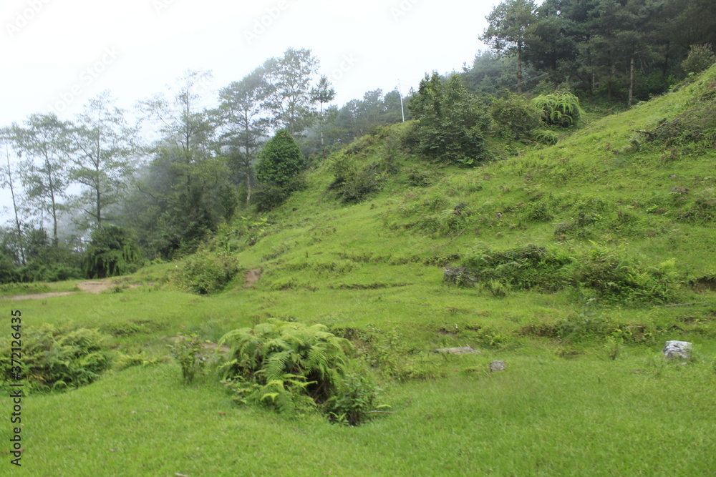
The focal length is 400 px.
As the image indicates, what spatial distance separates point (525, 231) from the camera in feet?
41.0

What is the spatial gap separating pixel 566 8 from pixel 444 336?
38.2m

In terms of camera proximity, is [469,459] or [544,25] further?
[544,25]

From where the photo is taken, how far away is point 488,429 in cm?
468

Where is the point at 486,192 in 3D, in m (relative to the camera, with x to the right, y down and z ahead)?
(4.91, -1.75, 15.46)

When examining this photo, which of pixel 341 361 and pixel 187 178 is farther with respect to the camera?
pixel 187 178

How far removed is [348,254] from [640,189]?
9.34m

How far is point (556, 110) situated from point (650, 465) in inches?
1049

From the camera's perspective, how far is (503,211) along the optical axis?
13781 mm

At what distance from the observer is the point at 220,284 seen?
15211 millimetres

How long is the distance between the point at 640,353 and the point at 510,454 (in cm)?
405

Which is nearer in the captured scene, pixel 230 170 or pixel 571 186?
pixel 571 186

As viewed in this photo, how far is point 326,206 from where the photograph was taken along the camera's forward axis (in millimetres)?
25219

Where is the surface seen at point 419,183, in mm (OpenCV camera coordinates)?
(3420, -3044, 22328)

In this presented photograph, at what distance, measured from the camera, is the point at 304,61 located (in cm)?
3806

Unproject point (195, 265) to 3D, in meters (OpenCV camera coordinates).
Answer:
(-6.52, 1.09, 16.19)

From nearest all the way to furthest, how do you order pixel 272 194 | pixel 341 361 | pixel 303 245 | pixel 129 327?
pixel 341 361, pixel 129 327, pixel 303 245, pixel 272 194

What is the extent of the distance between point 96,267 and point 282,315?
1895cm

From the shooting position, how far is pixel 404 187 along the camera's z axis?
2278 centimetres

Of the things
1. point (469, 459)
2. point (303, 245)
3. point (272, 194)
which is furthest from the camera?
point (272, 194)

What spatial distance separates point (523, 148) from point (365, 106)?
3364 cm

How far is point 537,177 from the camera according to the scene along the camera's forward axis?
598 inches

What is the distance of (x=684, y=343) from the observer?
6.35 meters
